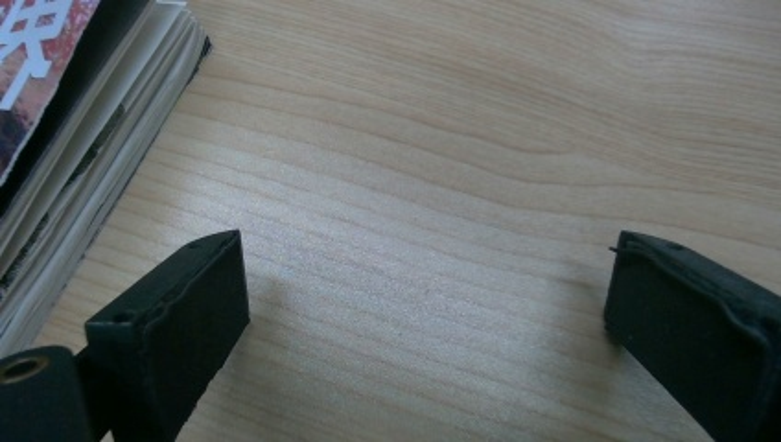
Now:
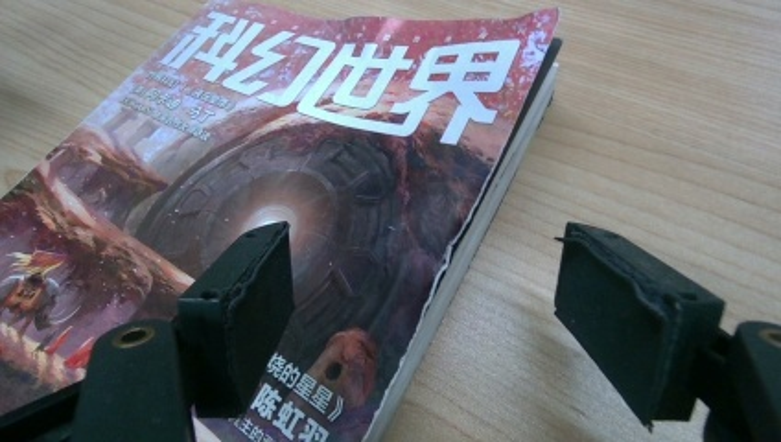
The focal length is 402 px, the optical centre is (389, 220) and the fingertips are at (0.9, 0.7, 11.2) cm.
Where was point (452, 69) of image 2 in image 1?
[30, 13]
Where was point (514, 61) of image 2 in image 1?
out of view
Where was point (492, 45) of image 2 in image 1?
out of view
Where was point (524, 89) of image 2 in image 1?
[77, 30]
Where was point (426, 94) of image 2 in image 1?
[4, 49]
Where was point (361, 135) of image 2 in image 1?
out of view
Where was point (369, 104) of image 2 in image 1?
out of view
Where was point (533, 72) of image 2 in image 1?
[91, 9]
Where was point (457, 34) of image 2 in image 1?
out of view
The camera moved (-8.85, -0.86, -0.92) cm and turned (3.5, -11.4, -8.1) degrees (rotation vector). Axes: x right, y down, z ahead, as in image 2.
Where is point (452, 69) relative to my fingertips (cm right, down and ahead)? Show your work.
In image 1: (30, 13)
Lens distortion: small
Without the rotation = (30, 13) rotated by (-3.5, 11.4, 8.1) degrees = (185, 32)
Disparity in x = 185 - 452 = -267 px
Pixels from centre = 185 - 389 = -204 px
Depth = (focal length * move right - pixels from centre * move ahead) / disparity = (402 * (-8.85) - (-204) * (-0.92)) / (-267) = (-3557.7 - 187.68) / (-267) = -3745.38 / (-267) = 14.0 cm
Right of the camera = (x - centre x) * depth / focal length = (452 - 389) * 14.0 / 402 = 2.2 cm
Down from the camera = (y - centre y) * depth / focal length = (69 - 220) * 14.0 / 402 = -5.3 cm
Offset = (right, down, depth) - fingertips = (2.2, -5.3, 14.0) - (0.9, 0.7, 11.2) = (1.3, -6.0, 2.8) cm
Is that point where the fingertips would close? no
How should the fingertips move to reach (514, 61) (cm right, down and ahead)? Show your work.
In image 1: out of view, so can't triangulate
Estimated depth ≈ 12.8 cm
Right of the camera = (x - centre x) * depth / focal length = (514 - 389) * 12.8 / 402 = 4.0 cm
Down from the camera = (y - centre y) * depth / focal length = (61 - 220) * 12.8 / 402 = -5.1 cm
Offset = (right, down, depth) - fingertips = (4.0, -5.1, 12.8) - (0.9, 0.7, 11.2) = (3.1, -5.8, 1.6) cm
Is that point where the fingertips would close? no
